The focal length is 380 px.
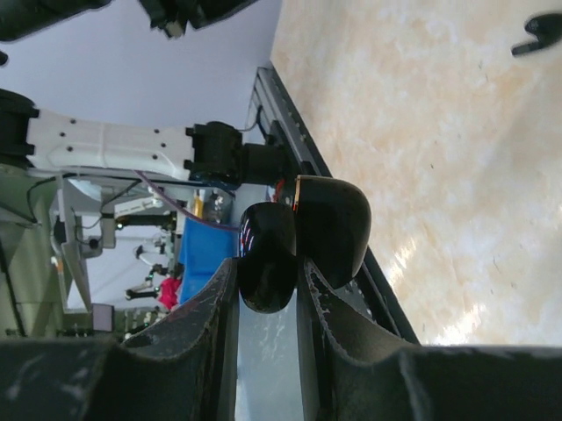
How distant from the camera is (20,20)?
0.214 metres

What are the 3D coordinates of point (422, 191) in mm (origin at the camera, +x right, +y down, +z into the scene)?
(108, -14, 290)

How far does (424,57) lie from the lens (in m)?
0.296

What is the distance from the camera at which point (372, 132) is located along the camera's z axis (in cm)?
36.3

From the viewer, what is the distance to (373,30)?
0.371 metres

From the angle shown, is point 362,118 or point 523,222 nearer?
point 523,222

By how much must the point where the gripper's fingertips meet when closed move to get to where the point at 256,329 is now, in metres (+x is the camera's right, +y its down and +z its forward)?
(-0.040, 0.193, 0.535)

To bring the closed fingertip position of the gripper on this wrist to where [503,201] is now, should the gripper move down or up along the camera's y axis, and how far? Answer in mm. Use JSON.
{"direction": "up", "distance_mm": 27}

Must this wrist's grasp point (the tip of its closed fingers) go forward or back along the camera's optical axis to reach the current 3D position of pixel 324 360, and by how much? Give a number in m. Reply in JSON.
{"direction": "back", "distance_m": 0.076}

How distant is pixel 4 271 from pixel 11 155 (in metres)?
4.559

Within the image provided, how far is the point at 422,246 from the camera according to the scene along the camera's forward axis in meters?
0.287

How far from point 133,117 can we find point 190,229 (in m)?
0.284

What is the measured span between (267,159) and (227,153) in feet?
0.216

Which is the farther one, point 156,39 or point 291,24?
point 156,39

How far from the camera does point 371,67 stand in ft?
1.221

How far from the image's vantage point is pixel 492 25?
23.6 cm

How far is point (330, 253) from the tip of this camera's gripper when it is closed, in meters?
0.024

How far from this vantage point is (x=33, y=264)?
417.8 centimetres

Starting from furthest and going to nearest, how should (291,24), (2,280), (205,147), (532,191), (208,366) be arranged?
(2,280) > (291,24) > (205,147) > (532,191) > (208,366)

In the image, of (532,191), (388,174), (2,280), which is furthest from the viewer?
(2,280)

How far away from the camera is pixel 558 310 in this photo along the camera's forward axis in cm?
18.7

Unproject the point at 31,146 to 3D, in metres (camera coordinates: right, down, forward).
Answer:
(-0.296, -0.075, 0.445)

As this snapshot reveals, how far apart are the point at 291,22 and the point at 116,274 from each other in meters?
3.369

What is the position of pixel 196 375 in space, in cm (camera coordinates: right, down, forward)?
(-1.4, 2.6, 6.0)

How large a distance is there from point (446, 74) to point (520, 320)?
17.3cm

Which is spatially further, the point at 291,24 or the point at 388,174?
the point at 291,24

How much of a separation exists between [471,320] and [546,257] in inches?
2.58
